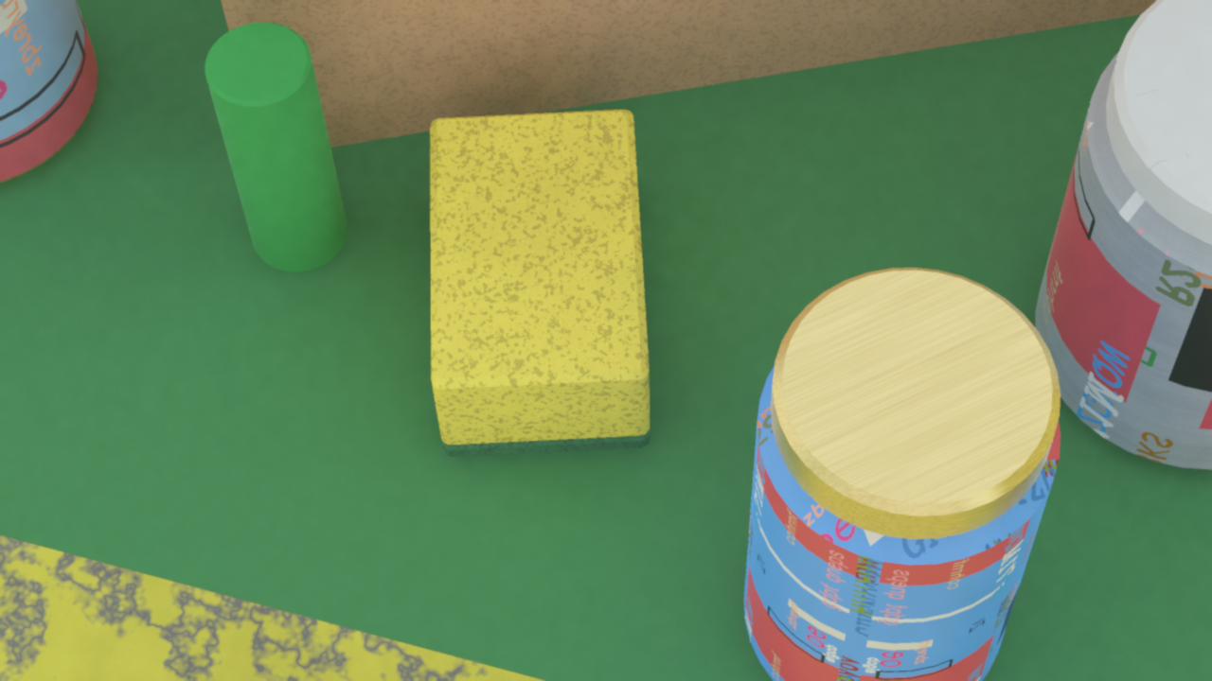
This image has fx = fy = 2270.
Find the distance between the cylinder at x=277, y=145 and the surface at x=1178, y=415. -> 24.4 cm
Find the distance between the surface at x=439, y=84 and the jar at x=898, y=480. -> 23.6 cm
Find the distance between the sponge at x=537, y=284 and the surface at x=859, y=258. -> 10.3 cm
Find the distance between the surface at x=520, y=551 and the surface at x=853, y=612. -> 11.9 cm
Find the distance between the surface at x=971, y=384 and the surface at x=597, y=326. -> 13.3 cm
